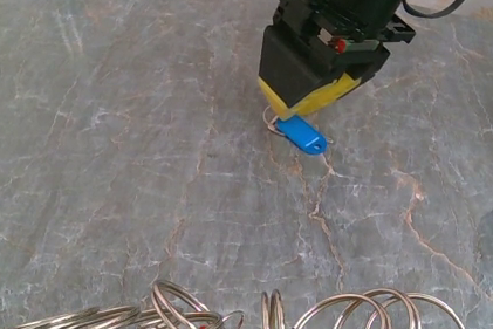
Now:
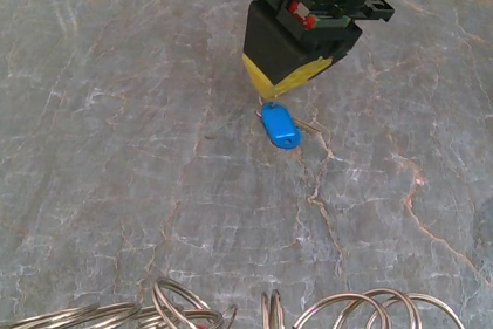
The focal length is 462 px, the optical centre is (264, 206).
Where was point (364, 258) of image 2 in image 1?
[365, 273]
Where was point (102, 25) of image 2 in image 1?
[107, 45]
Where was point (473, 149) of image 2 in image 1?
[472, 163]
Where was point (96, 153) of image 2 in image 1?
[101, 172]
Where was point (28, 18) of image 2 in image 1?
[35, 39]
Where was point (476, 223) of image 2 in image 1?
[475, 236]
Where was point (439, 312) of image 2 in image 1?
[440, 326]
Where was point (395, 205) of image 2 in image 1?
[395, 220]
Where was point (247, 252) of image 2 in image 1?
[250, 268]
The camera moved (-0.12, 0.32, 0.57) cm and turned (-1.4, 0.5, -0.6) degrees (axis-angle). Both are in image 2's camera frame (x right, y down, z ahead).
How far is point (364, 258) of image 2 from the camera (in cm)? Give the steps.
Match in image 1: (365, 273)
Lens distortion: small
Corrected for the turn = (365, 273) rotated by (1.4, -0.5, 0.6) degrees = (360, 262)
Disparity in x = 360 − 364 = -4 px, too small to triangulate
Estimated depth ≈ 28.2 cm
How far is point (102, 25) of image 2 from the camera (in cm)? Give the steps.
Match in image 1: (107, 45)
Lens distortion: small
Corrected for the turn = (107, 45) rotated by (1.4, -0.5, 0.6) degrees = (103, 30)
Disparity in y = 30 − 25 = 5 px, too small to triangulate
Estimated depth ≈ 43.3 cm
